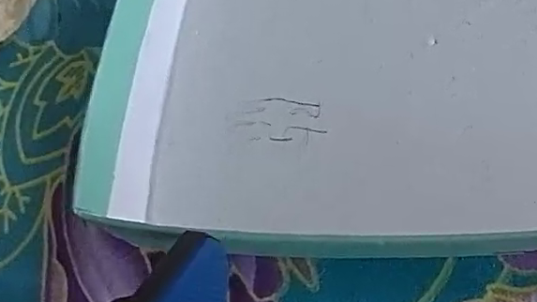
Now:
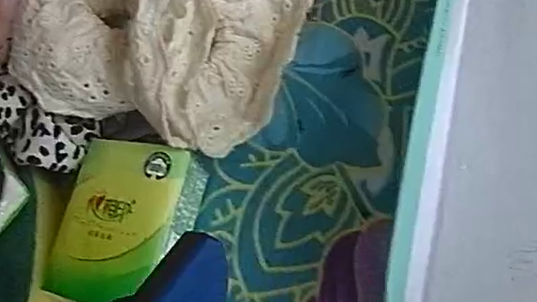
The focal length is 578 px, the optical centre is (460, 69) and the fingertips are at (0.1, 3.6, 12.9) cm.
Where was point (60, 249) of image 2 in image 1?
out of view
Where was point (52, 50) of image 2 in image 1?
out of view
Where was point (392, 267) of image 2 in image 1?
[88, 132]
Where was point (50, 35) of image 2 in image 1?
out of view
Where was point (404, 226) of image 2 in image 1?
[109, 92]
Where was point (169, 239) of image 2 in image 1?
out of view
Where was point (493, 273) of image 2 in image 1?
[213, 137]
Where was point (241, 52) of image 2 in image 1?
out of view
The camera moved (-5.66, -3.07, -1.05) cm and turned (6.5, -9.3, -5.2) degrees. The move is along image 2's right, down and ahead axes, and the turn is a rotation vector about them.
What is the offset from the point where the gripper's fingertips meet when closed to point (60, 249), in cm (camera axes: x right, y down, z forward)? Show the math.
In image 1: out of view, so can't triangulate
Depth by eye ≈ 15.8 cm
Right of the camera ≈ -13.9 cm
Down from the camera ≈ 6.3 cm
From the fingertips = (right, down, depth) - fingertips = (-13.9, 6.3, 15.8) - (0.1, 3.6, 12.9) = (-14.0, 2.7, 2.9) cm
Between the fingers? no
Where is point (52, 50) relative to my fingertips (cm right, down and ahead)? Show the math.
In image 1: out of view, so can't triangulate
Depth by eye ≈ 16.3 cm
Right of the camera ≈ -14.1 cm
Down from the camera ≈ -0.7 cm
From the fingertips = (right, down, depth) - fingertips = (-14.1, -0.7, 16.3) - (0.1, 3.6, 12.9) = (-14.2, -4.3, 3.4) cm
Between the fingers? no
